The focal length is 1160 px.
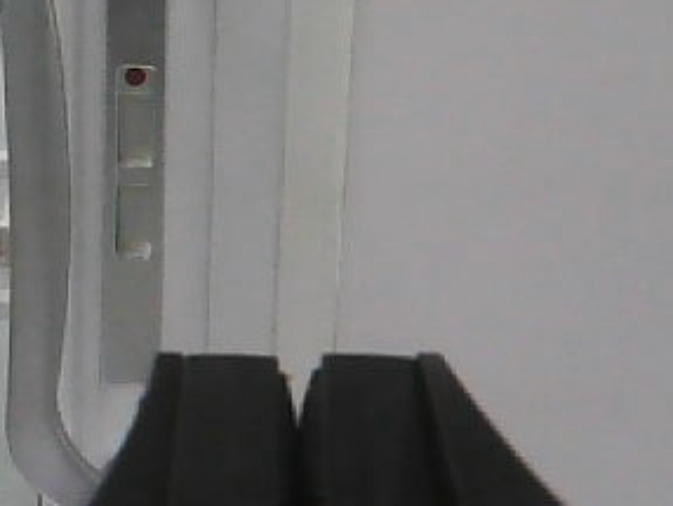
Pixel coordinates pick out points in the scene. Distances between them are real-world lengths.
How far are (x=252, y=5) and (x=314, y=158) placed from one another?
7.7 centimetres

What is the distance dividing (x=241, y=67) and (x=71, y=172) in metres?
0.09

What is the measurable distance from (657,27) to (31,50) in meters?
0.28

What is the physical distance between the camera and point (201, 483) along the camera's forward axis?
0.10 metres

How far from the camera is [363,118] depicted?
0.53 metres

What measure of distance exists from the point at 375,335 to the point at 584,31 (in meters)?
0.17

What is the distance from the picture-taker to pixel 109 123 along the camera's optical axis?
0.49 m

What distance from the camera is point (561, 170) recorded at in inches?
21.74

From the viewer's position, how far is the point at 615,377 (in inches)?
23.55

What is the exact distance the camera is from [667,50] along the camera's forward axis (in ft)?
1.77

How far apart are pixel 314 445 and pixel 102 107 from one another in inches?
16.01

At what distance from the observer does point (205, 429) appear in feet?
0.34

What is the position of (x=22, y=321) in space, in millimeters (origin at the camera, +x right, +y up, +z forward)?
(-124, -27, 466)

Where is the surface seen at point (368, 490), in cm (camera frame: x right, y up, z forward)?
(0.3, -1.9, 9.6)

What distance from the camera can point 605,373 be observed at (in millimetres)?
597

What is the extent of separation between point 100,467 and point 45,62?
0.20m

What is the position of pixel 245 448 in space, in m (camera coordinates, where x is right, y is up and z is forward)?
(-0.008, -0.016, 0.100)

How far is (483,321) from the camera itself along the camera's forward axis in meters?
0.57
